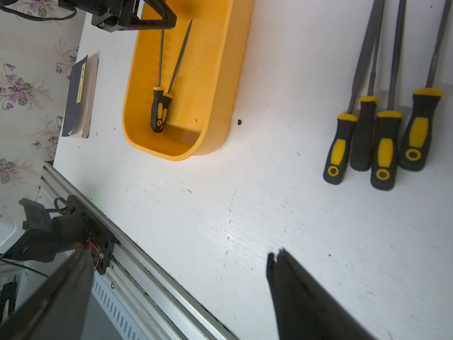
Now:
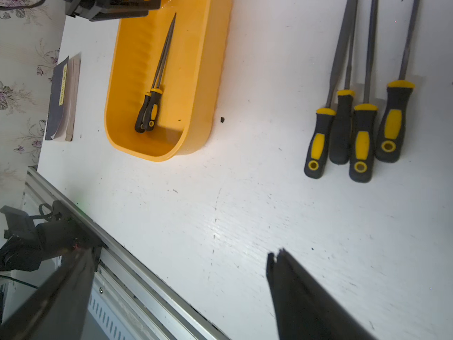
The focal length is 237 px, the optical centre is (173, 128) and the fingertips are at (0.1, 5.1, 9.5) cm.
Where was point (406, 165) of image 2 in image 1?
[432, 174]
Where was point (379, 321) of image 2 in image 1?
[398, 333]
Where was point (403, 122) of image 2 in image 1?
[429, 131]
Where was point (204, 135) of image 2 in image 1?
[221, 137]
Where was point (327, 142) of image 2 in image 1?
[348, 148]
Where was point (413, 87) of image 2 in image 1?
[441, 95]
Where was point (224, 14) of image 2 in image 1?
[245, 17]
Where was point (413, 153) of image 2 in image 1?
[439, 162]
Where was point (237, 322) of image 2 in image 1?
[249, 324]
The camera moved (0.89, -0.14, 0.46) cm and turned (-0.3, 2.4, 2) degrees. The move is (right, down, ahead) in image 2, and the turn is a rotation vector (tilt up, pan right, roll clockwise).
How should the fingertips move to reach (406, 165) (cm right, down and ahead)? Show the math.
In image 1: (432, 174)
Lens distortion: small
Corrected for the turn = (432, 174) rotated by (0.3, -2.4, -2) degrees = (412, 162)
Disparity in x = 412 - 406 = 6 px, too small to triangulate
Depth by eye ≈ 18.7 cm
Right of the camera ≈ 18.4 cm
Down from the camera ≈ 2.7 cm
Offset = (right, down, depth) - fingertips = (18.4, 2.7, 18.7) - (0.1, 5.1, 9.5) = (18.3, -2.4, 9.2) cm
Between the fingers? no
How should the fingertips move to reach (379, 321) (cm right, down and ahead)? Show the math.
In image 1: (398, 333)
Lens distortion: small
Corrected for the turn = (398, 333) rotated by (0.3, -2.4, -2) degrees = (386, 316)
Disparity in x = 386 - 379 = 7 px, too small to triangulate
Depth by eye ≈ 18.6 cm
Right of the camera ≈ 16.2 cm
Down from the camera ≈ 14.2 cm
Offset = (right, down, depth) - fingertips = (16.2, 14.2, 18.6) - (0.1, 5.1, 9.5) = (16.1, 9.1, 9.1) cm
Between the fingers? no
